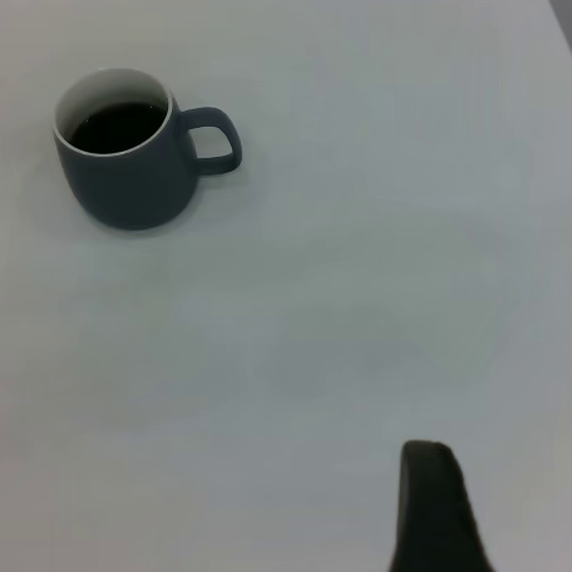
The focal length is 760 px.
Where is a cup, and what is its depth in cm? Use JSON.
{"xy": [133, 167], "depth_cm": 51.1}
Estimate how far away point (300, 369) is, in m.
0.503
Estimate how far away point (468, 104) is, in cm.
61.5
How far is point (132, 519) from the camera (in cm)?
45.7
